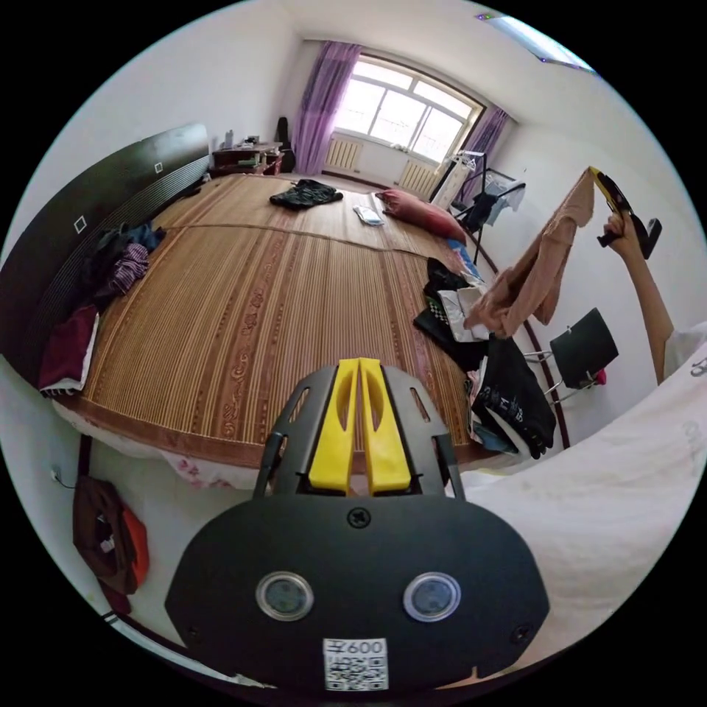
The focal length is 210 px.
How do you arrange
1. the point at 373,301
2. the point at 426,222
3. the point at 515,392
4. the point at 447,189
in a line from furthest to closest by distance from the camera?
the point at 447,189 → the point at 426,222 → the point at 373,301 → the point at 515,392

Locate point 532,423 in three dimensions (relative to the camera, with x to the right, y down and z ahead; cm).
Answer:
(75.0, 26.7, 66.9)

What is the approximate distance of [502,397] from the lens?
2.228 ft

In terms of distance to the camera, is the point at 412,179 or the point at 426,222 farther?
the point at 412,179

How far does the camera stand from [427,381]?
85.7 centimetres

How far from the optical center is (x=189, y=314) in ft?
2.262

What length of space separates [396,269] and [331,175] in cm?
478.4

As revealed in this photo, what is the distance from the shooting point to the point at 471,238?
3.736 meters

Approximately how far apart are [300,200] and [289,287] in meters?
0.963

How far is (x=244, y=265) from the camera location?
88.7 centimetres

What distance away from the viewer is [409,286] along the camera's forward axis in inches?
44.16

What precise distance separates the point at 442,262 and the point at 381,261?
533 mm

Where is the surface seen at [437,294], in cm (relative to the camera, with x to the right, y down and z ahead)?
(44.9, -36.8, 107.5)

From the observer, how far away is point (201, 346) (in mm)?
653

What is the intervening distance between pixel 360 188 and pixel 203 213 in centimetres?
402.7

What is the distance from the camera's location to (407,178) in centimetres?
385.4

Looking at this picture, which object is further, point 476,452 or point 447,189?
point 447,189

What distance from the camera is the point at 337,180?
145.03 inches

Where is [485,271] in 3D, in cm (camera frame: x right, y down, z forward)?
(256.2, -178.3, 345.1)

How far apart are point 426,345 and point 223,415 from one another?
877mm

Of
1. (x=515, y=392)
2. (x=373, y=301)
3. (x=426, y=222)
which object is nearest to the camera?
(x=515, y=392)

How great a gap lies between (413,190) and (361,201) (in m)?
3.916
